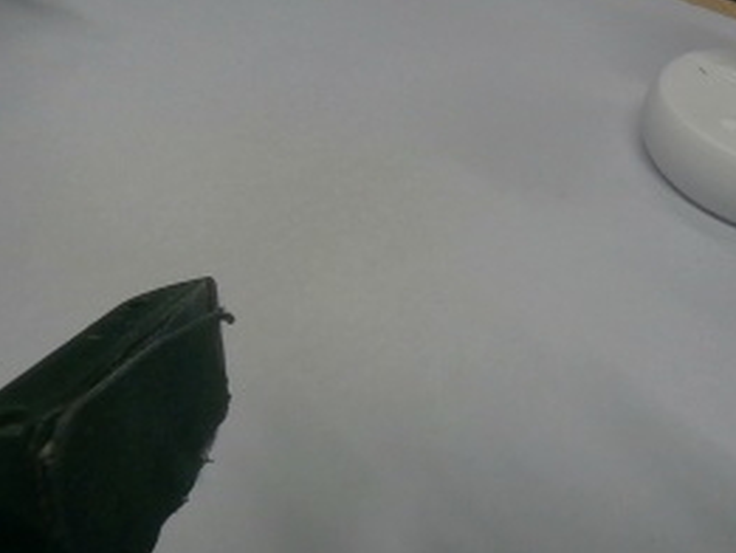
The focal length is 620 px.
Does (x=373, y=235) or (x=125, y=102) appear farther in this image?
(x=125, y=102)

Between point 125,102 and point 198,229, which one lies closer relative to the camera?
point 198,229

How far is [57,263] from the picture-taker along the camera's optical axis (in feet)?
0.70

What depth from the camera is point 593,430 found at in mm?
161

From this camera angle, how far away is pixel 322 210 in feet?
0.76

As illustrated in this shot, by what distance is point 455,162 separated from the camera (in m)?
0.25

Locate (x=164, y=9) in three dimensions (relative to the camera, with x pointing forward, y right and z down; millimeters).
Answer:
(360, -112, -150)

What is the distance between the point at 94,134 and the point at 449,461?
0.20m

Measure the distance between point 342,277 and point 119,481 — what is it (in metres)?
0.14

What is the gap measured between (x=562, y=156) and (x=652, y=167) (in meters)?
0.04

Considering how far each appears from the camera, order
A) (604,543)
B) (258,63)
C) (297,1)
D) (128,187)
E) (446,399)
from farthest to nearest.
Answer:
(297,1) → (258,63) → (128,187) → (446,399) → (604,543)

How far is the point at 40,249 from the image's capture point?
0.719ft

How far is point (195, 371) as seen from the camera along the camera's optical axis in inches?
3.22

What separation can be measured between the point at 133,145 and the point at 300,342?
0.13 m

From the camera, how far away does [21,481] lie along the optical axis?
6.0 cm

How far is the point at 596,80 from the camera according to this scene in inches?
12.01

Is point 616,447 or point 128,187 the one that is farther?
point 128,187

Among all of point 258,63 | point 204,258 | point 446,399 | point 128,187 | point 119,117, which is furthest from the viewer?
point 258,63

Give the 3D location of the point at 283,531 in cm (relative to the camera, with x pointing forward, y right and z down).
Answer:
(14.7, -1.9, 5.9)

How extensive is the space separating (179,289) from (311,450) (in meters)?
0.09

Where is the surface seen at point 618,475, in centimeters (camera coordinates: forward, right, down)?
(15.0, 6.4, 5.1)

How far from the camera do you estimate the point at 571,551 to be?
13.8 cm

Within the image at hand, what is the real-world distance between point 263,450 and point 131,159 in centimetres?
14.6
